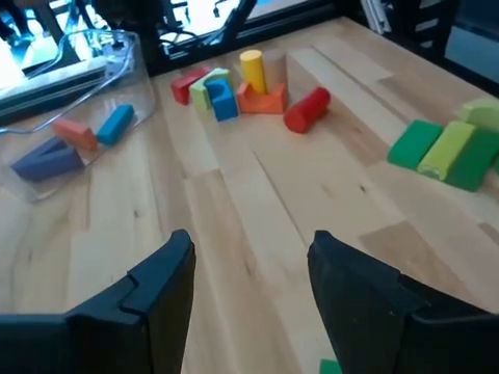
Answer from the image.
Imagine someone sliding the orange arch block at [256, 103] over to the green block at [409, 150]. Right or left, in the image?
Right.

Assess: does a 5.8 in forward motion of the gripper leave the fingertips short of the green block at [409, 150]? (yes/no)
Yes.

